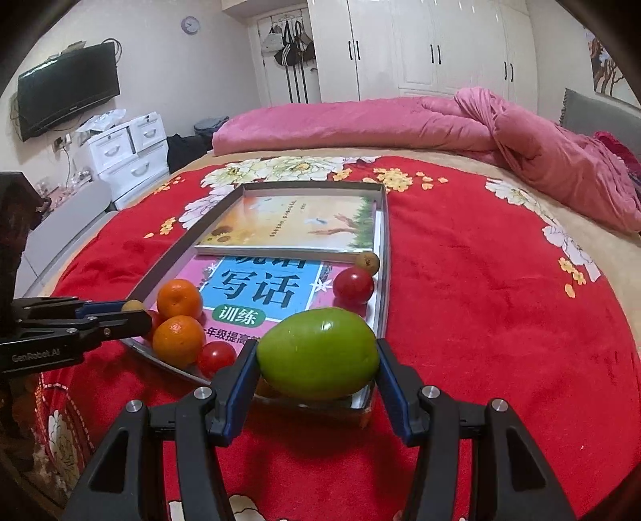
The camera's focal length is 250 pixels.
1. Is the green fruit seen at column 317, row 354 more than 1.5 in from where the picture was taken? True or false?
True
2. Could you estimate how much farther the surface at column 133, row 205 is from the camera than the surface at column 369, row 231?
Roughly 9.0 in
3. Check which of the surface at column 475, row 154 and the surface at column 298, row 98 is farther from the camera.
The surface at column 298, row 98
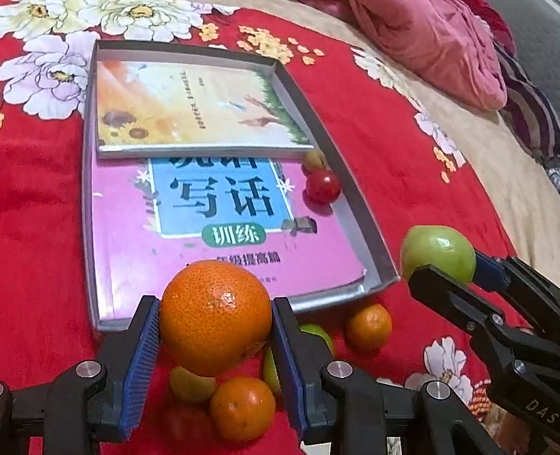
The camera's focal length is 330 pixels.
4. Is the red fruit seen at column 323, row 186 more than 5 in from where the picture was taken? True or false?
True
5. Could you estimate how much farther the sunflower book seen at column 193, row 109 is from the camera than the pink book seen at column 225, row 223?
Roughly 1.7 in
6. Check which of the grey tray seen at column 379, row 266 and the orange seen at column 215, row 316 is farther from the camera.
The grey tray
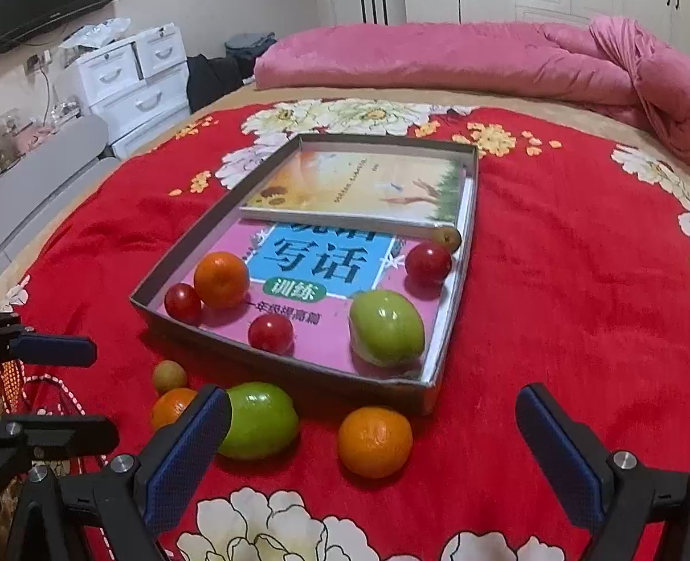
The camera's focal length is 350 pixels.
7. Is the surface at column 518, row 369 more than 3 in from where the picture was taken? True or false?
True
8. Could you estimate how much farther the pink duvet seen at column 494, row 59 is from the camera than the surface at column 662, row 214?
Roughly 12.9 in
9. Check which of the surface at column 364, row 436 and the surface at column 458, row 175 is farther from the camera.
The surface at column 458, row 175
